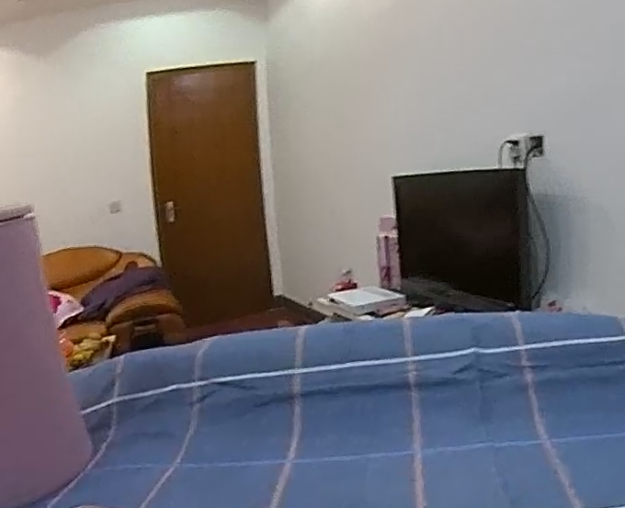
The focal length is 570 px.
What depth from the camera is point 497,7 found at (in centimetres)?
175.6

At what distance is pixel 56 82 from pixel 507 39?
135.61 inches

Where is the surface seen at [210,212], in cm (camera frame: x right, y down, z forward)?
(-80.1, -34.5, 438.7)

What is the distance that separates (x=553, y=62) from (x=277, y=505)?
5.283 feet

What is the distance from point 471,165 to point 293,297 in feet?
8.165

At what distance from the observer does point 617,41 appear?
129.8cm

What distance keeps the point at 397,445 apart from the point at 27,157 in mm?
4240

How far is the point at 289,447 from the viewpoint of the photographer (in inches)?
15.19

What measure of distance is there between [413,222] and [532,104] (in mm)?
677

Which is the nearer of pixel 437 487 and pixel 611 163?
pixel 437 487

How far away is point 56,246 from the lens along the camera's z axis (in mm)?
3937

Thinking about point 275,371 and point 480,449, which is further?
point 275,371

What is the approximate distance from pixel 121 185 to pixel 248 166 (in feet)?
3.318

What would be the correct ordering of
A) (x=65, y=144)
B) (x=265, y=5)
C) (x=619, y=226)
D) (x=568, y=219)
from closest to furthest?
(x=619, y=226) → (x=568, y=219) → (x=65, y=144) → (x=265, y=5)

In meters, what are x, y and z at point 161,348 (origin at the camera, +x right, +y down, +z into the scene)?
(-0.141, 0.079, 0.503)

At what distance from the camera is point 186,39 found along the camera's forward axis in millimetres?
4237

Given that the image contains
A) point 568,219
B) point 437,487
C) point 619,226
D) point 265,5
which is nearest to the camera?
point 437,487

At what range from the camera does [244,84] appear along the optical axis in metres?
4.427

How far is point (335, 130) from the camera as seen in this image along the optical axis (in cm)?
318.6

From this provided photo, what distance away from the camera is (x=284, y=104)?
4.066 meters

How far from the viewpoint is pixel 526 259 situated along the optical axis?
157.5 centimetres

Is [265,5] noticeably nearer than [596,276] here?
No

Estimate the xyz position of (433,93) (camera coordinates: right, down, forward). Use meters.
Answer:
(0.450, -0.669, 2.201)
